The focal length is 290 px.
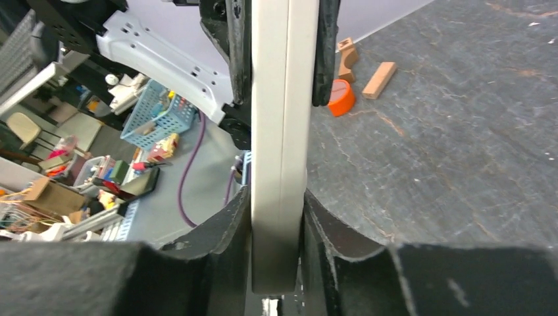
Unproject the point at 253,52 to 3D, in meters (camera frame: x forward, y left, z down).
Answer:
(0.092, 0.008, -0.034)

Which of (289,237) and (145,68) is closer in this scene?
(289,237)

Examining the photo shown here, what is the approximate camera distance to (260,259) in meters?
0.116

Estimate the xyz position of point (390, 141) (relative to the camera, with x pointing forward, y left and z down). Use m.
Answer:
(0.422, -0.168, -0.026)

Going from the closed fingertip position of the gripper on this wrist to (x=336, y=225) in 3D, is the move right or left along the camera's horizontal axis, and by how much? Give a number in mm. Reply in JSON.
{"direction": "right", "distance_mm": 21}

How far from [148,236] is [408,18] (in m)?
0.705

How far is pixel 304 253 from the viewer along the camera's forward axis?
0.104m

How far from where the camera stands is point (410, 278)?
3.2 cm

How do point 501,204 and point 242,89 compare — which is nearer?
point 242,89

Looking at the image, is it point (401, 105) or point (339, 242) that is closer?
point (339, 242)

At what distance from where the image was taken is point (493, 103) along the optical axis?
0.369 metres

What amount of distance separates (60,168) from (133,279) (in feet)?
12.092

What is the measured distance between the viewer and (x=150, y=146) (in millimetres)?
836

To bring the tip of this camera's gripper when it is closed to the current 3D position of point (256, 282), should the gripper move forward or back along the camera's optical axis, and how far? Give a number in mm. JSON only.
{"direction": "back", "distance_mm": 30}

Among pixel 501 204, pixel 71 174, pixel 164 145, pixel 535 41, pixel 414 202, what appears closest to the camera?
pixel 501 204

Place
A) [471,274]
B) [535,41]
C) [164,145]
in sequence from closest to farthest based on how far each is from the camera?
[471,274]
[535,41]
[164,145]

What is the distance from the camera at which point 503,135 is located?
339mm

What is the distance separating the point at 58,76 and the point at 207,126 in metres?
0.328

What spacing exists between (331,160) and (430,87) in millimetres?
189

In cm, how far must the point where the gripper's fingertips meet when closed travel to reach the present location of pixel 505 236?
27.4

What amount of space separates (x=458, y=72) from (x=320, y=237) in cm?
45.7

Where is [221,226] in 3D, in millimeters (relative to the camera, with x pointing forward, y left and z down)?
(91, 18, 22)

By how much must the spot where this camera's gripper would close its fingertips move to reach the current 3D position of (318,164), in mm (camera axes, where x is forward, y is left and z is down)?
(324, -70, -8)

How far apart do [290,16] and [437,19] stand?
556 millimetres

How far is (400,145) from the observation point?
16.10 inches

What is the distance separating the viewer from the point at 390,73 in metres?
0.492

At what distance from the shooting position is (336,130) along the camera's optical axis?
49.6cm
